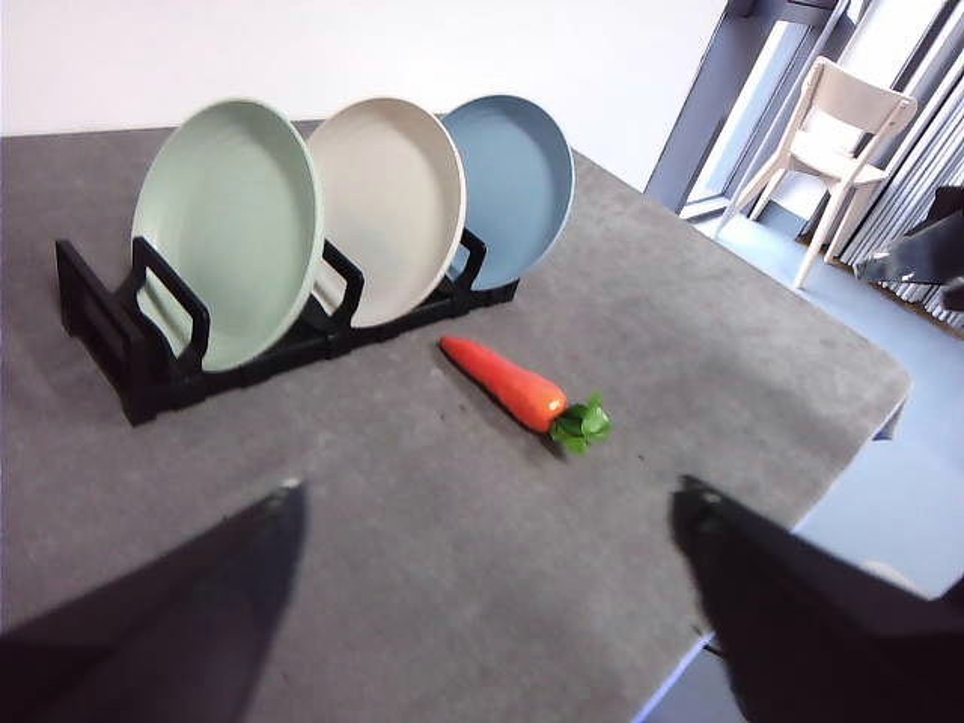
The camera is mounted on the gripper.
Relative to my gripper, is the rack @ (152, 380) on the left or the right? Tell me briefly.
Left, no doubt.
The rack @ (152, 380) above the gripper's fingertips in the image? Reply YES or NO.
YES.
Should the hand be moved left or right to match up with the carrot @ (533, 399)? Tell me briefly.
Right, judging by the image.
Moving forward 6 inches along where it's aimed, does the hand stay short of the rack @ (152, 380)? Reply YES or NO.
YES.
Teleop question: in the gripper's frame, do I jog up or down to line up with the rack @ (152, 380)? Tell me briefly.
It's down in the gripper's frame.
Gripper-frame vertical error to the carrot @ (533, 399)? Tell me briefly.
You'd move 6.1 inches down.
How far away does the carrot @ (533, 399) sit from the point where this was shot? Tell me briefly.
Approximately 22.2 inches.
